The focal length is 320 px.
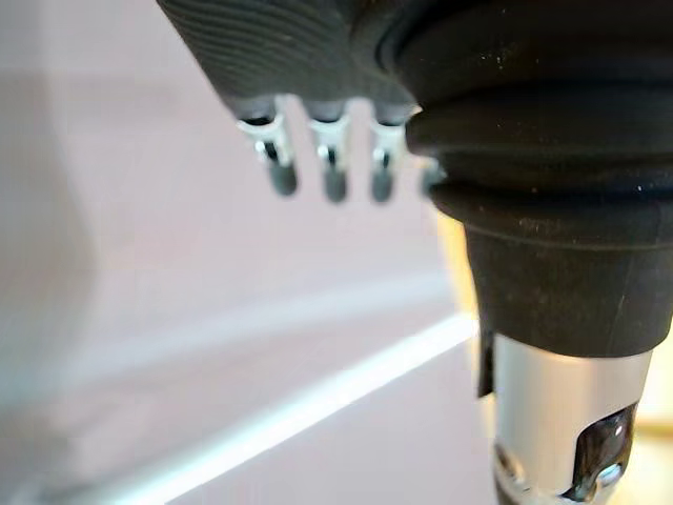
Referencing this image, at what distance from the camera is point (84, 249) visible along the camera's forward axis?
42.6cm

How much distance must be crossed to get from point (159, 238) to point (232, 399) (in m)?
0.275

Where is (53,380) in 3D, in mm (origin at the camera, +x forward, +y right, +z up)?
(383, -356, -143)

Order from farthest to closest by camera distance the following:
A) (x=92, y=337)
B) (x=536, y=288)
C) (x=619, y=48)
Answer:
(x=92, y=337) → (x=536, y=288) → (x=619, y=48)

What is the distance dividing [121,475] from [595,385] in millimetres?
538

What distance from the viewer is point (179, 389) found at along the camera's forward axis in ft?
1.510

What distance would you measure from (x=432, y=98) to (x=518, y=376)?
62 mm

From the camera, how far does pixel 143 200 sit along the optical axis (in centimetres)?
47.7

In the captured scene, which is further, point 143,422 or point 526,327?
point 143,422

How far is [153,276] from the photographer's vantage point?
46.8 cm

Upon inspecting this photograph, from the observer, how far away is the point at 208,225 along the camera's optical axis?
1.723ft

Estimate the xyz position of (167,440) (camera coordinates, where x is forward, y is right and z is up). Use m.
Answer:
(0.440, -0.248, -0.246)

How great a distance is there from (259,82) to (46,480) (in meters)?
0.524

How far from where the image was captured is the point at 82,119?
45.1cm

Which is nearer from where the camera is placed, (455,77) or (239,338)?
(455,77)

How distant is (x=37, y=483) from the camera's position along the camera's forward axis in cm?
35.5

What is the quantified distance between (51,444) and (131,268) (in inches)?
8.91

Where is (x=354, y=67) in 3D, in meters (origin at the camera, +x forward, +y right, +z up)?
(0.069, 0.002, 0.043)

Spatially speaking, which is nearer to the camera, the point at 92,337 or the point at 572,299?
the point at 572,299

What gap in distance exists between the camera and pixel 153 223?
48.0 centimetres

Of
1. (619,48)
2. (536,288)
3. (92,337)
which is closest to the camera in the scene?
(619,48)

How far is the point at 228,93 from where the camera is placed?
0.276 ft
